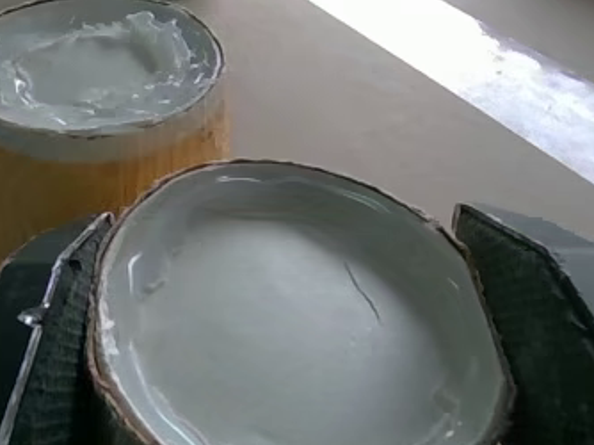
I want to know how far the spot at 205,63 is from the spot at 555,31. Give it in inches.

9.3 inches

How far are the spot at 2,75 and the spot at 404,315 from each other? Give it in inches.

3.7 inches

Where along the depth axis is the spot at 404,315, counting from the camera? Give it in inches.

3.5 inches

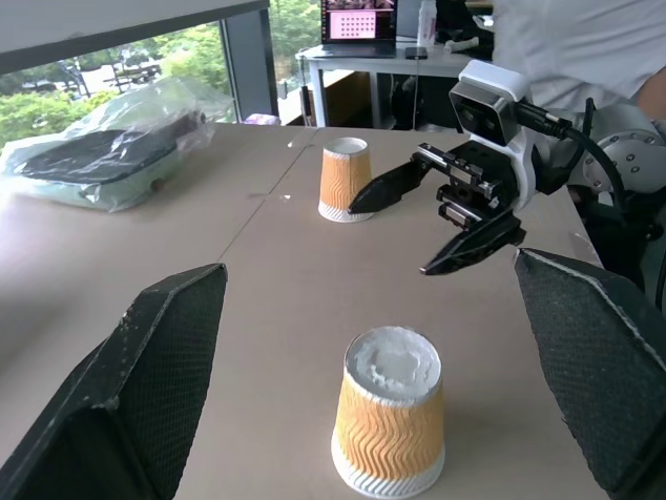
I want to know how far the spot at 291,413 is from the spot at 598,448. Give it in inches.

9.8 inches

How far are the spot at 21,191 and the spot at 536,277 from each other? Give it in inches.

26.6 inches

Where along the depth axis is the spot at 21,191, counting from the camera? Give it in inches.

22.2 inches

